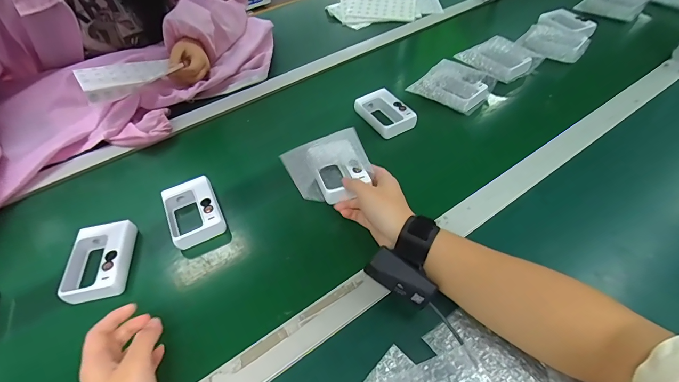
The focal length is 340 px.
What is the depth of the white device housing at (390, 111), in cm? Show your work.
Opposite edges: (367, 94), (406, 131)
True size ≈ 9.2 cm
Size in the image = √((406 − 367)² + (131 − 94)²) = 54 px
Distance = focal length × true size ÷ size in the image = 340 × 9.2 ÷ 54 = 57.9 cm
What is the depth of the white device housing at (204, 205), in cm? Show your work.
Opposite edges: (181, 183), (204, 242)
True size ≈ 8.7 cm
Size in the image = √((204 − 181)² + (242 − 183)²) = 63 px
Distance = focal length × true size ÷ size in the image = 340 × 8.7 ÷ 63 = 47.0 cm
